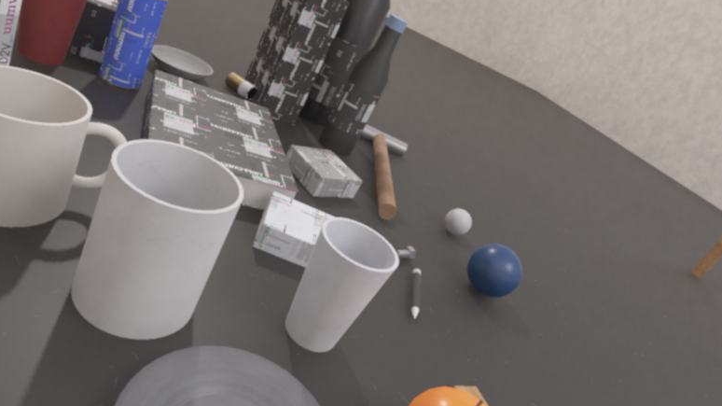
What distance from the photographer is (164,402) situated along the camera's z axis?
1.013 feet

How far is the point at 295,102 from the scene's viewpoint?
2.754 feet

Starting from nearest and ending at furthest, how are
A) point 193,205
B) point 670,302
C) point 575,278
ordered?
point 193,205, point 575,278, point 670,302

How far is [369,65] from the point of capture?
0.79m

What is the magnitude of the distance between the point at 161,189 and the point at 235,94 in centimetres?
50.7

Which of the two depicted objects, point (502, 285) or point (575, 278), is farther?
point (575, 278)

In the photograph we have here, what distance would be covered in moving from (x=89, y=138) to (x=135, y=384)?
0.33 m

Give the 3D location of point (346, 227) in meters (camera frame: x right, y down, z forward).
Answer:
(-0.012, 0.020, 0.429)

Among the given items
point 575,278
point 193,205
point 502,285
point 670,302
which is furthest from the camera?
point 670,302

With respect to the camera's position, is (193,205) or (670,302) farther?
(670,302)

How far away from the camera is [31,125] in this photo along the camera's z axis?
34.3cm

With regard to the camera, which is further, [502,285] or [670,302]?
[670,302]

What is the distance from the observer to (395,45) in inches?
30.91

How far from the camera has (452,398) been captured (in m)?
0.35

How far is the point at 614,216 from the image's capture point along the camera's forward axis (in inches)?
57.93

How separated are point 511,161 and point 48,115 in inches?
49.18

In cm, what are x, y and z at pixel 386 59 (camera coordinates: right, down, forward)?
(4.0, -22.3, 78.8)

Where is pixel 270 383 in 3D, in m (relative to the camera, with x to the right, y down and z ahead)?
(-0.063, 0.125, 0.356)

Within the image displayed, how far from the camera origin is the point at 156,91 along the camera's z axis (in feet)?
2.06

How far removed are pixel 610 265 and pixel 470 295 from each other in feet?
1.76

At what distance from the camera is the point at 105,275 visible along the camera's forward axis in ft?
1.07

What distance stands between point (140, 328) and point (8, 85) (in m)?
0.23

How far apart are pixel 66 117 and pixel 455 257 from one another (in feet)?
1.64
